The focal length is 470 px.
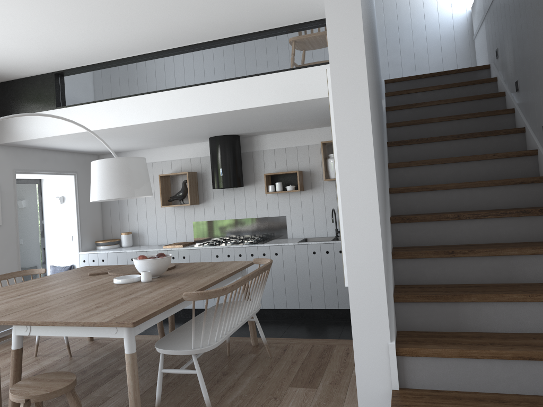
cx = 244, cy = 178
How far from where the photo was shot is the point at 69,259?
657cm

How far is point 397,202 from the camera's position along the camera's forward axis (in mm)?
3278

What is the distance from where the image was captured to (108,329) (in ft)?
8.14

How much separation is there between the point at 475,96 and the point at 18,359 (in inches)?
158

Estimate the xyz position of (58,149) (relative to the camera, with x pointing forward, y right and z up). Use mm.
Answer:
(6159, -2444, 377)

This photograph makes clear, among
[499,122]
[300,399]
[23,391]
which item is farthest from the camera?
[499,122]

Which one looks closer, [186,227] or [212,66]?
[212,66]

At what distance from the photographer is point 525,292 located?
232 centimetres

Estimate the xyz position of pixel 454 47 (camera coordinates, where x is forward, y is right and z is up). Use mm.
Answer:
(5518, 2465, 1544)

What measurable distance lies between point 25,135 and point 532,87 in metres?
4.82

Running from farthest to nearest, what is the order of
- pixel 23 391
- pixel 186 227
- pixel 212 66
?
pixel 186 227 > pixel 212 66 > pixel 23 391

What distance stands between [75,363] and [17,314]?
1.59 meters

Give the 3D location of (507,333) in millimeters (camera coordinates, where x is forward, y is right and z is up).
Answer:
(2307, 1296, -765)

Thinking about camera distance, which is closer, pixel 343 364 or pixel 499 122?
pixel 343 364

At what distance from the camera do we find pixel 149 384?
3488 mm

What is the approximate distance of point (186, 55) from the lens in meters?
4.62

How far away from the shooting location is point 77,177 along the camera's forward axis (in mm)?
6585

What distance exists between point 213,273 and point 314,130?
2.92 metres

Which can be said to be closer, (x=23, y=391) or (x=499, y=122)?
(x=23, y=391)

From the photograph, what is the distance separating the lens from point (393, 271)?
2.75 m

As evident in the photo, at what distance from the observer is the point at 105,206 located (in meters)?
7.05

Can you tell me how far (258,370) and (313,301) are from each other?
1.97 m

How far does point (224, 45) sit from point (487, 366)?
3.46m
